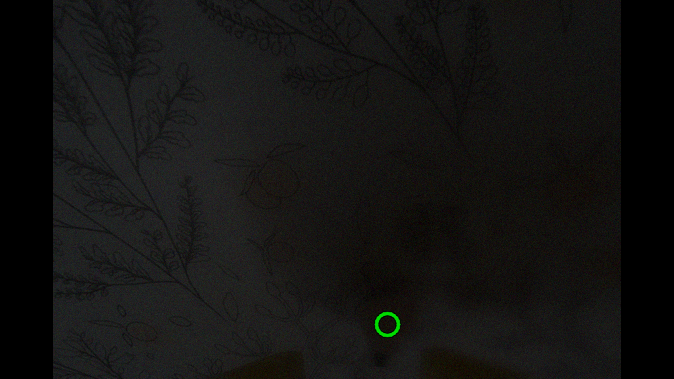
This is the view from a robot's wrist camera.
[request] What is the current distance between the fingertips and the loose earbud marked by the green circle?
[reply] ~14 millimeters
